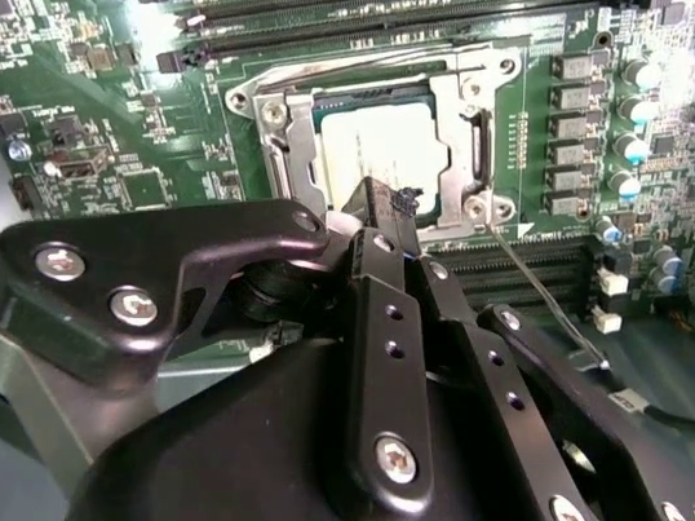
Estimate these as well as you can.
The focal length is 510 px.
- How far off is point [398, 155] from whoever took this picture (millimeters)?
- Roughly 182 millimeters.
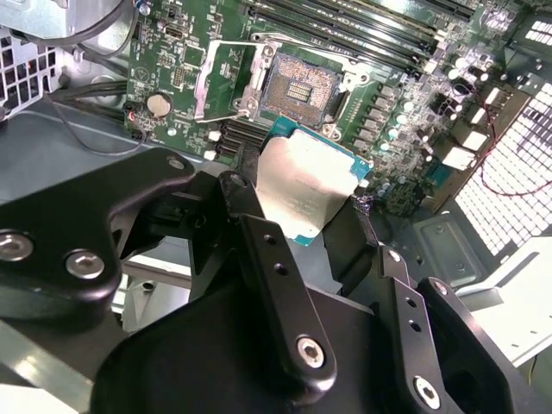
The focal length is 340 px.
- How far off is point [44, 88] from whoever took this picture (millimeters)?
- Roughly 284 millimeters.
